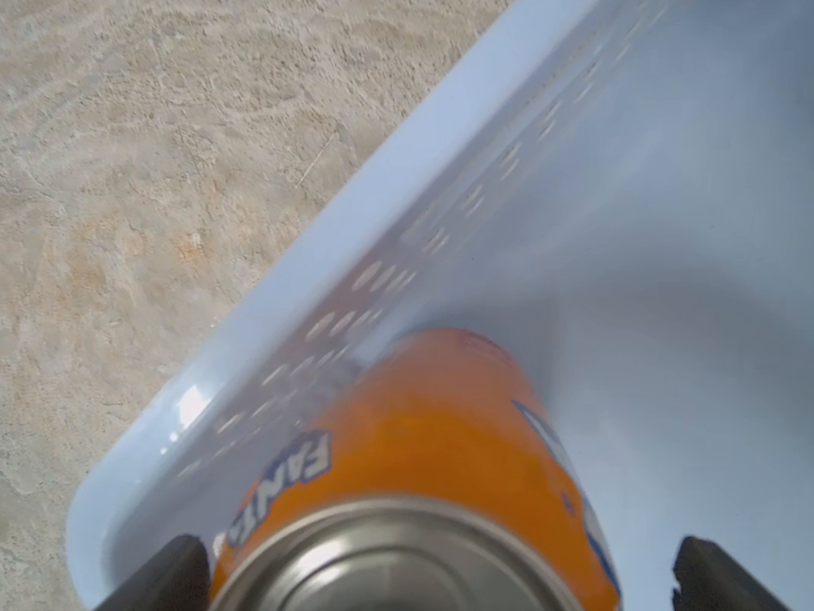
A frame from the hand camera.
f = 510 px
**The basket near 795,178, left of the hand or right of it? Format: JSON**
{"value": "right"}

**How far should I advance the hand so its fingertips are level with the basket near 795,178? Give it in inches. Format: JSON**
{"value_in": 4}

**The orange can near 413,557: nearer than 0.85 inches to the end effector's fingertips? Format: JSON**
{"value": false}

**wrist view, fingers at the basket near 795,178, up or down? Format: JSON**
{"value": "up"}

